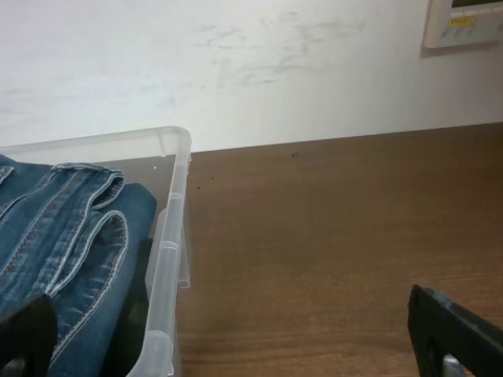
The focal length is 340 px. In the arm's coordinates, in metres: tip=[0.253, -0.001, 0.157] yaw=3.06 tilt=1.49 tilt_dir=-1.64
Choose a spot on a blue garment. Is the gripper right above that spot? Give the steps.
Blue garment: pixel (6, 231)
Where the gripper would land: below the image
Error right in the image ≈ -0.158 m
Error up in the image ≈ 0.130 m
Image right, in the arm's axes = (cos(yaw), sin(yaw)) = (cos(3.06), sin(3.06)) = (-0.997, 0.082)
Image up, in the arm's axes = (-sin(yaw), cos(yaw)) = (-0.082, -0.997)
Move = error right * image right + error up * image up = -0.158 * (-0.997, 0.082) + 0.130 * (-0.082, -0.997) = (0.147, -0.143) m
New position = tip + move = (0.253, -0.001) + (0.147, -0.143) = (0.400, -0.144) m
Length of the move = sqrt(0.147^2 + (-0.143)^2) = 0.205 m
Lined up (within 0.02 m)? 0.205 >= 0.02, so no
